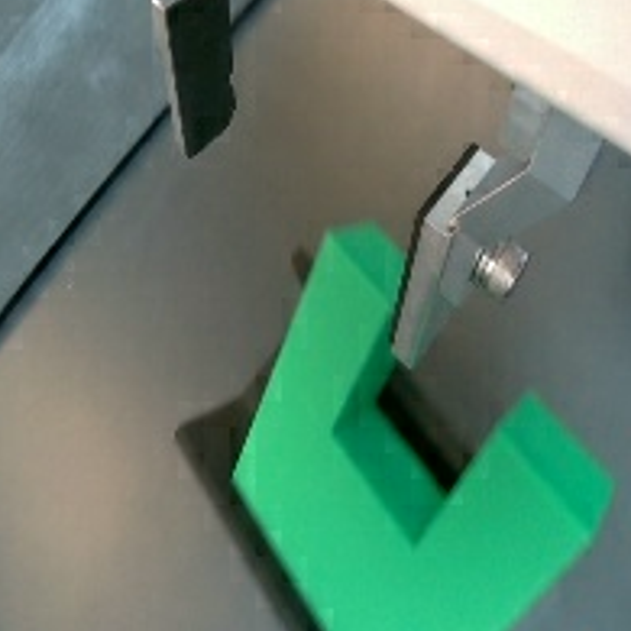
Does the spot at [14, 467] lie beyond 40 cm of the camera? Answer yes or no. No.
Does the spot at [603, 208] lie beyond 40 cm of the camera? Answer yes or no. No.
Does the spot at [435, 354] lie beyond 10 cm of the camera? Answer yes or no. Yes.
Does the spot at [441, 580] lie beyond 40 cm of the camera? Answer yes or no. No.
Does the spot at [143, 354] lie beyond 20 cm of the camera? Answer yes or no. Yes.
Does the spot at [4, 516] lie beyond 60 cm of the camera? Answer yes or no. No.
